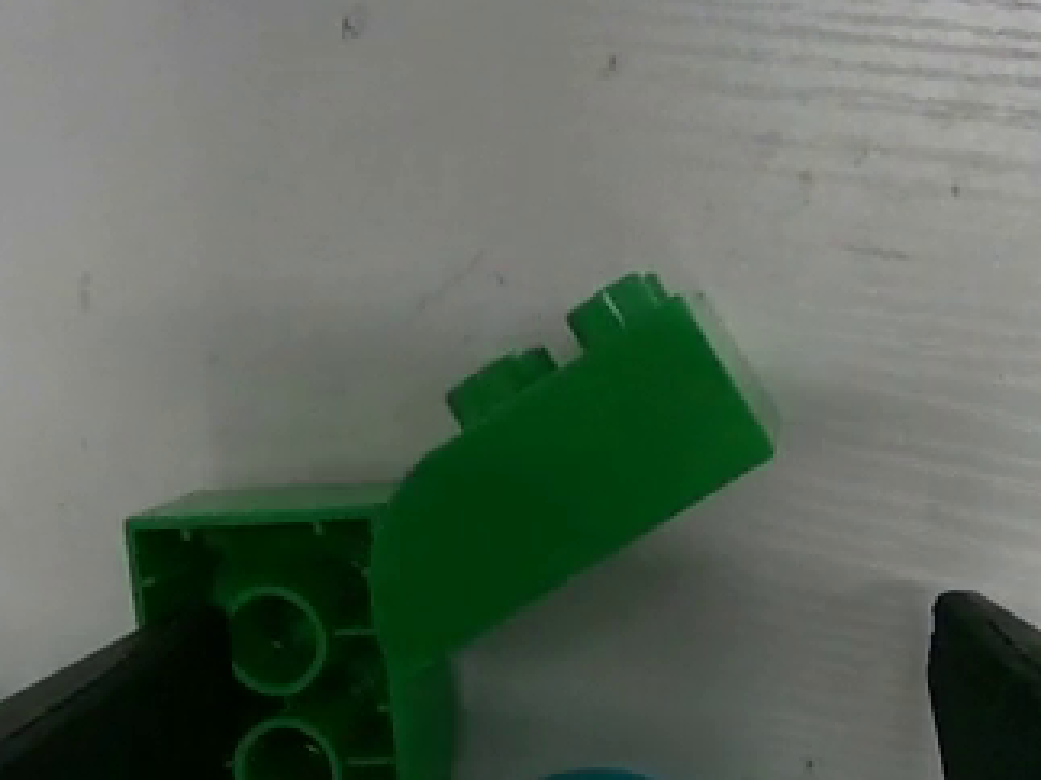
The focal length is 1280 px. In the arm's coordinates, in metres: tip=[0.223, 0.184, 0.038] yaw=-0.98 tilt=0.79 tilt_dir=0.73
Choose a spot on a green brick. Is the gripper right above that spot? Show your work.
Green brick: at (427, 549)
Spot straight below the gripper: (602, 598)
Gap right in the picture ≈ -0.014 m
Gap up in the picture ≈ 0.012 m
Picture right, in the arm's axes = (cos(yaw), sin(yaw)) = (cos(-0.98), sin(-0.98)) = (0.557, -0.830)
Picture up, in the arm's axes = (-sin(yaw), cos(yaw)) = (0.830, 0.557)
Move = gap right * picture right + gap up * picture up = -0.014 * (0.557, -0.830) + 0.012 * (0.830, 0.557) = (0.002, 0.018) m
New position = tip + move = (0.223, 0.184) + (0.002, 0.018) = (0.225, 0.202) m
Length of the move = sqrt(0.002^2 + 0.018^2) = 0.018 m
Lined up (within 0.02 m)? 0.018 < 0.02, so yes
